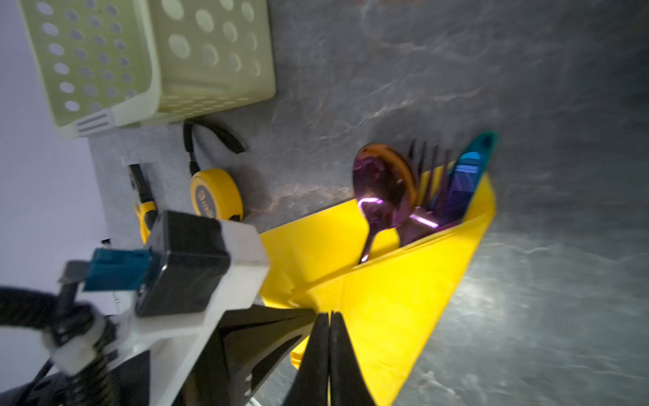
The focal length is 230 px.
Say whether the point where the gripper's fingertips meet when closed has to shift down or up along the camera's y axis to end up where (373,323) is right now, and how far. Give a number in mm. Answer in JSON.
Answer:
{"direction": "down", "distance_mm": 33}

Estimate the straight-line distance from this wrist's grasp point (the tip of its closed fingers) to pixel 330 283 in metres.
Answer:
0.08

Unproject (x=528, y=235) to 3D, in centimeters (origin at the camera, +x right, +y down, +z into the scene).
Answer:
(9.5, 1.8, 10.8)

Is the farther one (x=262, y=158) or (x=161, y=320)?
(x=262, y=158)

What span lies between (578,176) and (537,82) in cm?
4.1

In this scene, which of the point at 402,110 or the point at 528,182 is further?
the point at 402,110

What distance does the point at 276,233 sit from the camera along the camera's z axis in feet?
0.66

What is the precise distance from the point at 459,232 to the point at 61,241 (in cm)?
74.1

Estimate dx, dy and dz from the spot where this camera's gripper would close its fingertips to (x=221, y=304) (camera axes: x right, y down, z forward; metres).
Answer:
(-0.046, -0.005, 0.006)

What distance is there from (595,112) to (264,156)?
0.19 meters

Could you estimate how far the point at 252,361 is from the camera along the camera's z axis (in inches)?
5.49

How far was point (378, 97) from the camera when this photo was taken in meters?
0.13

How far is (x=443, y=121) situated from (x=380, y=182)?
0.143ft

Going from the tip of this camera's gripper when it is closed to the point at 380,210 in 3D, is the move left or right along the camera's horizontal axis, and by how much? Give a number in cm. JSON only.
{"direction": "right", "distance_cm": 2.9}

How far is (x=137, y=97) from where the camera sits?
111mm

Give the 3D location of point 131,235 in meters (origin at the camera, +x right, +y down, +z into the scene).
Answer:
(-0.370, 0.072, 0.427)

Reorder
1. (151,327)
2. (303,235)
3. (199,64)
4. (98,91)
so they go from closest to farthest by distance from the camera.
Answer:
(151,327)
(199,64)
(303,235)
(98,91)

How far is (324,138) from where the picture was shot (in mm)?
156

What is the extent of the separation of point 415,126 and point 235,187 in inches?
6.22

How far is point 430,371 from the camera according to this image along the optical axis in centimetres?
15.2

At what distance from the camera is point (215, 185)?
197 mm

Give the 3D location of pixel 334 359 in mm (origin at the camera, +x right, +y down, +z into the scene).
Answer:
(2, 46, 67)

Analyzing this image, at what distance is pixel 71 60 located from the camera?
0.686 ft

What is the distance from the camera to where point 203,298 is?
0.10 m

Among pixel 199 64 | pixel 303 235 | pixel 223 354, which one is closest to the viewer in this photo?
pixel 199 64

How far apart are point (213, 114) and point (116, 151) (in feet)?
0.95

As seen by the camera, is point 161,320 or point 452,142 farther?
point 452,142
